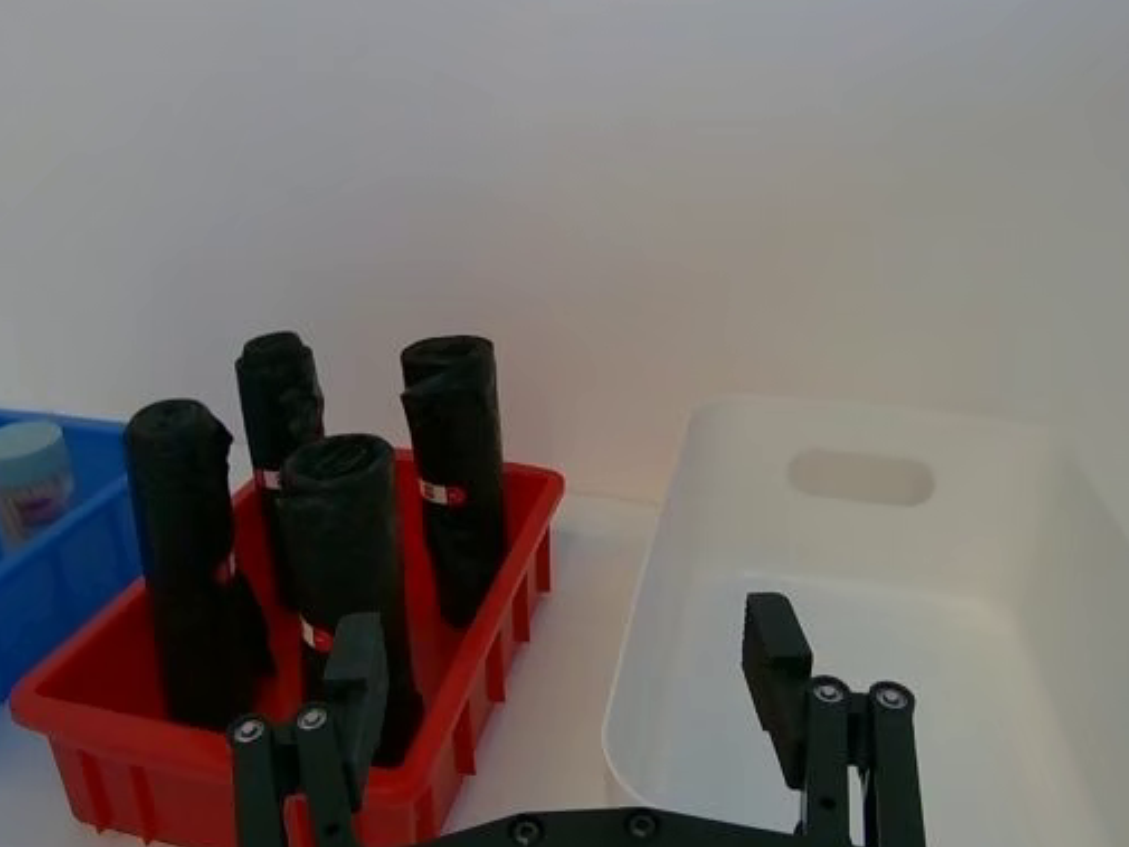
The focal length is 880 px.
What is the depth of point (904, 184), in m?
0.492
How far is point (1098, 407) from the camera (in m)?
0.506
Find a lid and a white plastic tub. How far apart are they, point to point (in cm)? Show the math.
Lid: pixel (23, 454), depth: about 51.3 cm
White plastic tub: pixel (946, 557), depth: about 49.0 cm
Offset in the image plane: about 53.3 cm
Depth offset = 51.3 - 49.0 = 2.3 cm
Total distance = sqrt(offset in the image plane^2 + depth offset^2) = sqrt(53.3^2 + 2.3^2) = 53.3 cm
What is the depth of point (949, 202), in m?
0.489
